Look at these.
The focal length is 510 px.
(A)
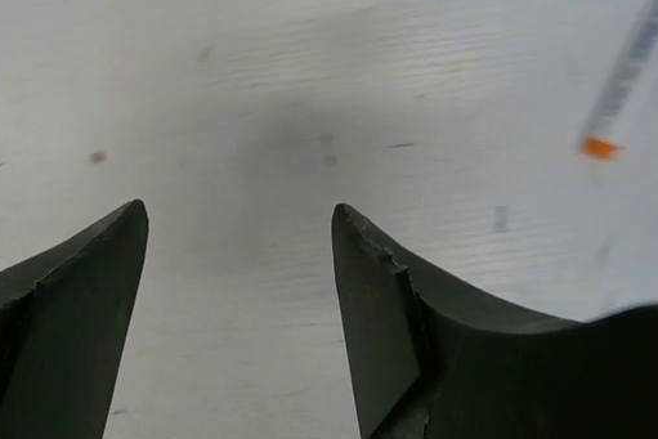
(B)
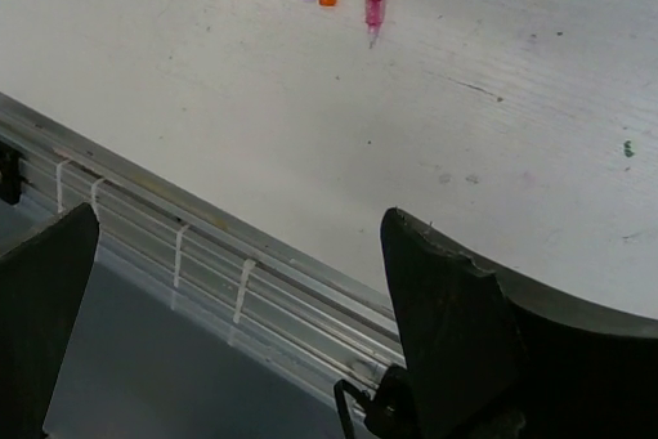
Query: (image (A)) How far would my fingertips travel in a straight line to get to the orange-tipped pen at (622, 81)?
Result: 0.170 meters
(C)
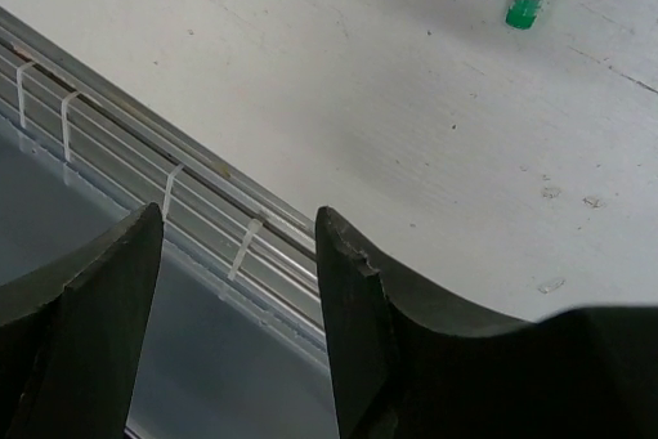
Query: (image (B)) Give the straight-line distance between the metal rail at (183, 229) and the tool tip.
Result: 0.292 meters
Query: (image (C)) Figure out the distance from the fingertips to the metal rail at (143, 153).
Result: 0.225 meters
